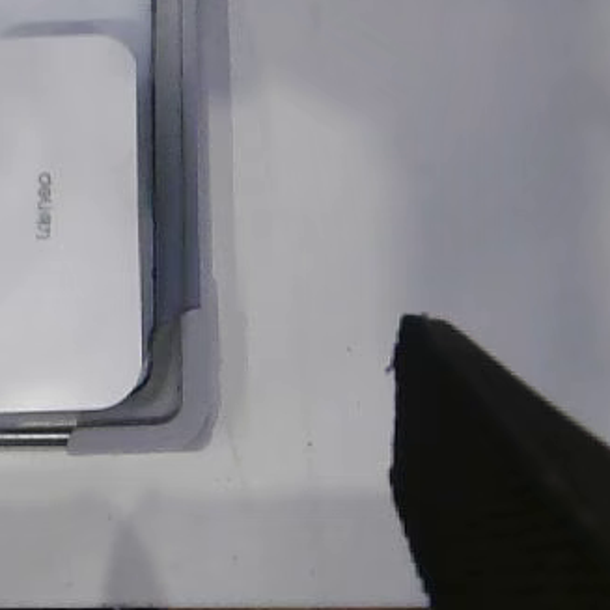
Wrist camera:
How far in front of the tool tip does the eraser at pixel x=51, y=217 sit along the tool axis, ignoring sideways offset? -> about 17.0 cm
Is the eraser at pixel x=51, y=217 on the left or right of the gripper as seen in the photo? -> left
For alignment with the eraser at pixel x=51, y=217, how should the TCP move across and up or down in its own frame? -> left 3.4 cm, down 5.9 cm
